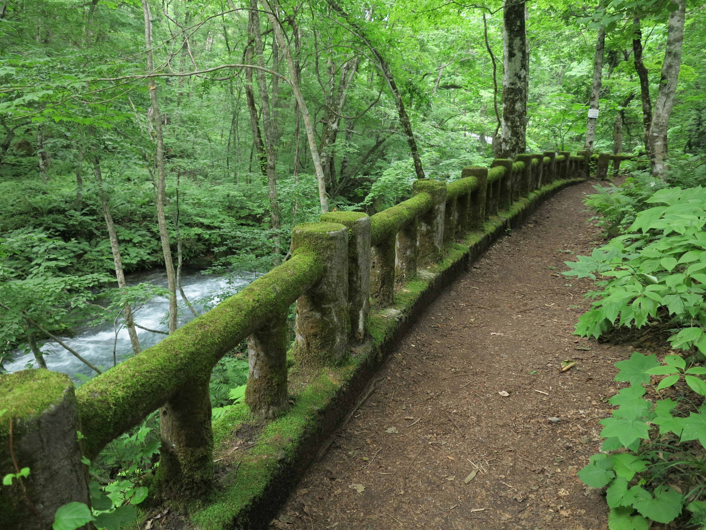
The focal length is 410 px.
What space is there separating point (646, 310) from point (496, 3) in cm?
1013

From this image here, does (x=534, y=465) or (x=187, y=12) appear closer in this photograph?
(x=534, y=465)

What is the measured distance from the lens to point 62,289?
718cm

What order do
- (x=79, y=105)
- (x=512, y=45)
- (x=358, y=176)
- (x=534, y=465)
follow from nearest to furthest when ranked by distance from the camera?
1. (x=534, y=465)
2. (x=79, y=105)
3. (x=512, y=45)
4. (x=358, y=176)

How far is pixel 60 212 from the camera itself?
12.0 meters

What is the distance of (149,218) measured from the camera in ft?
45.2

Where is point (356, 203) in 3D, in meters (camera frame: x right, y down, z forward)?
(0.14, -2.56, 16.97)

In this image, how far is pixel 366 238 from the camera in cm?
326

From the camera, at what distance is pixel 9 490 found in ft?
3.26

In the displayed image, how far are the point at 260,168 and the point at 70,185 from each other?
708 cm

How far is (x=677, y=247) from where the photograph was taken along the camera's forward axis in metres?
2.35

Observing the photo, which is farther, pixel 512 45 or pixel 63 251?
pixel 63 251

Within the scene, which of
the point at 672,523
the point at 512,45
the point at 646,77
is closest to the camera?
the point at 672,523

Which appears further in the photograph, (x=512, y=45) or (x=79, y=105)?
(x=512, y=45)

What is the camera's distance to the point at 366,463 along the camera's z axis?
2.67 metres

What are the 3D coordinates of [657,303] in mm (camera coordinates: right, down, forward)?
(2179, 272, 2930)

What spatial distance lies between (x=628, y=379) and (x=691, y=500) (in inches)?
20.7

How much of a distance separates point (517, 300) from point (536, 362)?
159cm

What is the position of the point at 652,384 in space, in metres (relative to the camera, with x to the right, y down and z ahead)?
(1.93, 0.77, 2.63)

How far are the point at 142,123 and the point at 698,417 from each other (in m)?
9.12

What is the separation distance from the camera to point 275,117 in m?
14.1

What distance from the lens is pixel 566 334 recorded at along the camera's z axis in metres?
4.01

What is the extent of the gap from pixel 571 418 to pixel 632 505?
1.07 meters
